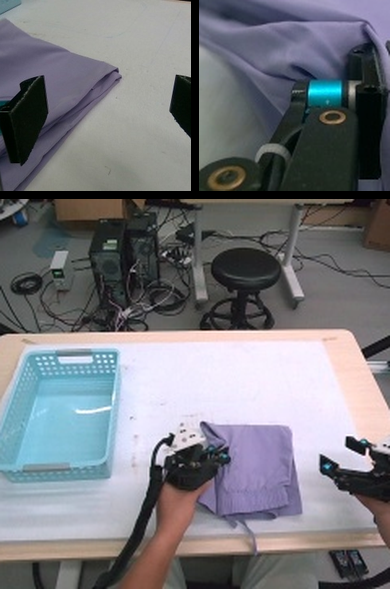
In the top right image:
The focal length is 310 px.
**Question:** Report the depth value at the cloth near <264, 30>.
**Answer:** 12.7 cm

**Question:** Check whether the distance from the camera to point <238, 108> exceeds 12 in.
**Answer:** no

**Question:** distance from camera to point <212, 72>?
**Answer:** 17.0 cm

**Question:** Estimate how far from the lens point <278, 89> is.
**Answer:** 12.2 cm

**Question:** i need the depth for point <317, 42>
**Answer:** 12.3 cm

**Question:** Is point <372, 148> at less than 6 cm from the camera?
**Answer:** no

